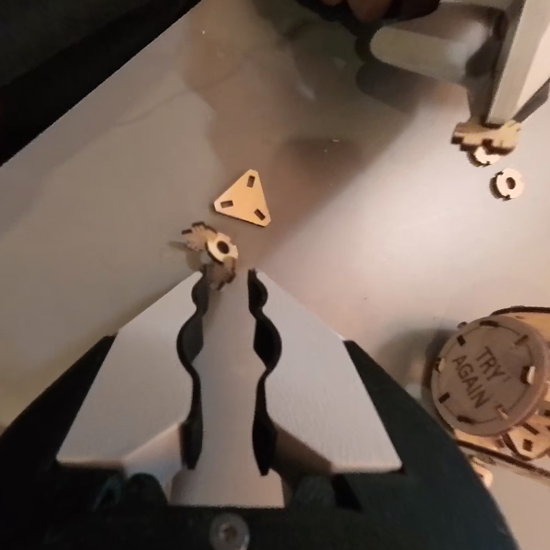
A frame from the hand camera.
Query: Assess if the point at (x=538, y=272) is at a larger distance from the camera than the point at (x=460, y=423).
Result: yep
Query: Assess if the point at (x=213, y=501) is at a larger distance from the camera than the point at (x=184, y=54).
Result: nope
Query: Assess if the point at (x=408, y=306) is at a larger distance from the camera than the point at (x=159, y=143).
Result: yep
Query: distance from camera to the point at (x=155, y=429)? Roughly is fine. Reply in plain English.
Result: It's 6 cm away.
Query: How far is the point at (x=460, y=423) to the point at (x=159, y=143)? Roughly is fine. Reply in plain English.
Result: It's about 19 cm.
